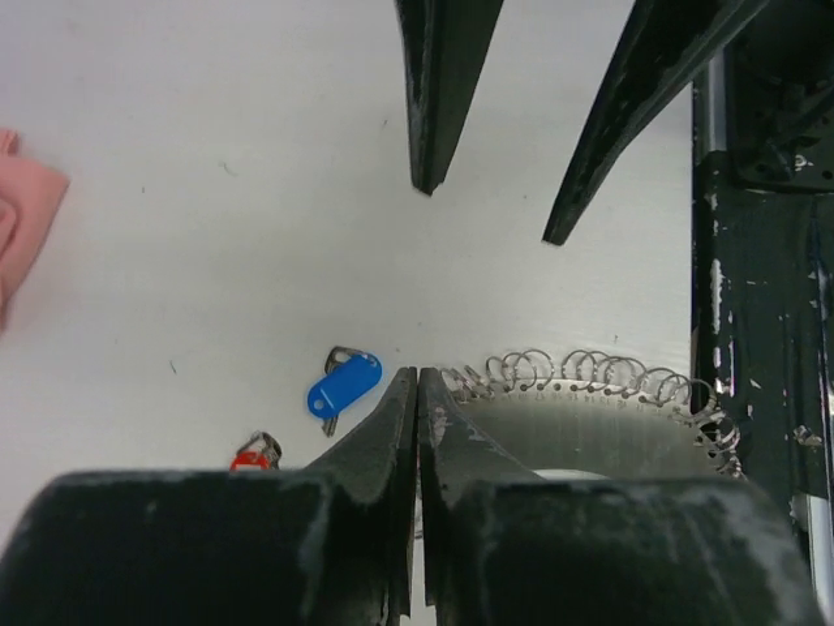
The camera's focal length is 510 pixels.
> How broad is the blue tag (cm)?
2.1cm
> If you measured the blue tag with a tape, what would you get along its longest side?
[1] 6.8cm
[2] 9.7cm
[3] 4.8cm
[4] 3.4cm
3
> Estimate how far from the lens the pink cloth is.
[1] 51.4cm
[2] 31.9cm
[3] 19.8cm
[4] 82.9cm
2
